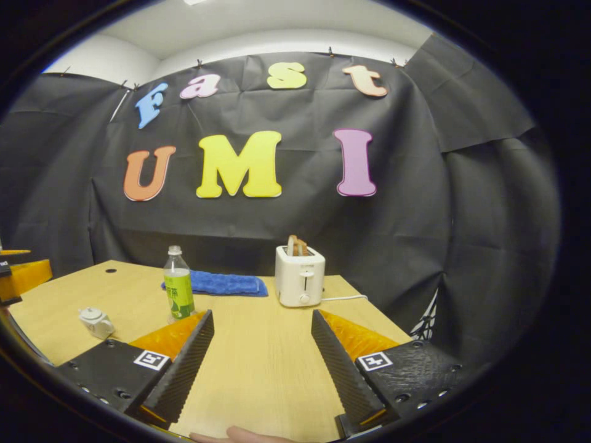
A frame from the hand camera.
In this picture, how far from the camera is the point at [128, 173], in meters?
0.705
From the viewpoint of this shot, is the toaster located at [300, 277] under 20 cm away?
No
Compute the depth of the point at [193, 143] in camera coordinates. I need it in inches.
27.7
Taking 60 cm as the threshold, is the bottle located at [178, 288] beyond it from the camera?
No
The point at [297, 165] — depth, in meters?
0.689
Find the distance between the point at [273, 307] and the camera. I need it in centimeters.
46.3
